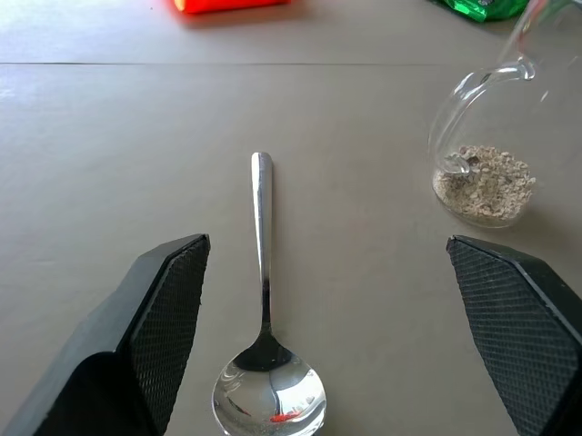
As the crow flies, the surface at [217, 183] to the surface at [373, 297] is 113 millimetres.
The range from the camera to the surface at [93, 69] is 284 millimetres.
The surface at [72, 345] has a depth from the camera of 58 millimetres.
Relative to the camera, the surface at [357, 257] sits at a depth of 201 millimetres.
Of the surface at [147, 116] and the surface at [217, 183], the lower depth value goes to the surface at [217, 183].
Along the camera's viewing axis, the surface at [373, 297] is 186 millimetres out.
